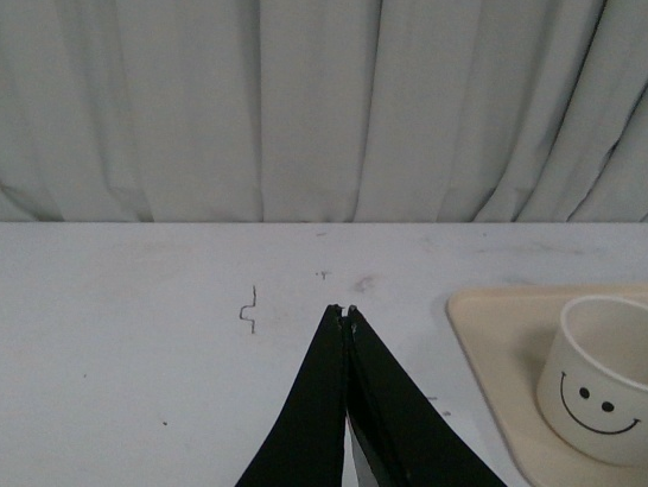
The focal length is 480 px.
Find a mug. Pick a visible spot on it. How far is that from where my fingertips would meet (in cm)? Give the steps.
Where the fingertips would meet: at (330, 309), depth ≈ 10.2 cm
Mug: at (604, 379), depth ≈ 30.4 cm
Ahead = object depth - fingertip depth = 30.4 - 10.2 = 20.2 cm
Right of the fingertips ≈ 19.6 cm
Down from the fingertips ≈ 8.9 cm
Total distance = √(ahead² + right² + down²) = √(20.2² + 19.6² + 8.9²) = 29.5 cm
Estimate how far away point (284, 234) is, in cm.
60.9
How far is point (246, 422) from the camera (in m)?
0.373
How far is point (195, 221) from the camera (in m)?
0.628
